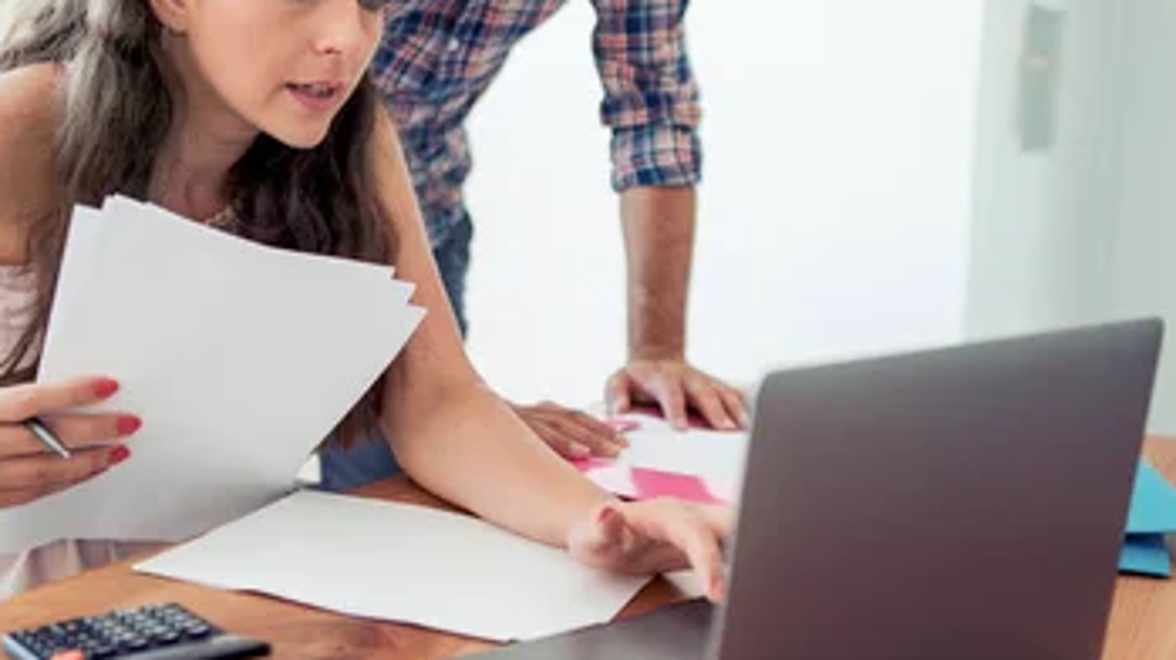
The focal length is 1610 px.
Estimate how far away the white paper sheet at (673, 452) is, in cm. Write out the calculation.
Opposite edges: (579, 464), (739, 491)
Physical size ≈ 13.2 cm
Size in pixels = √((739 − 579)² + (491 − 464)²) = 162 px
Distance from the camera = focal length × physical size / size in pixels = 1610 × 13.2 / 162 = 131.2 cm
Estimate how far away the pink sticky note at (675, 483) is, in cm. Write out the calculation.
Opposite edges: (630, 469), (720, 501)
Physical size ≈ 7.0 cm
Size in pixels = √((720 − 630)² + (501 − 469)²) = 96 px
Distance from the camera = focal length × physical size / size in pixels = 1610 × 7.0 / 96 = 117.4 cm
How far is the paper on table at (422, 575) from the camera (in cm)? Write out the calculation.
Opposite edges: (135, 565), (644, 581)
Physical size ≈ 30.5 cm
Size in pixels = √((644 − 135)² + (581 − 565)²) = 509 px
Distance from the camera = focal length × physical size / size in pixels = 1610 × 30.5 / 509 = 96.5 cm
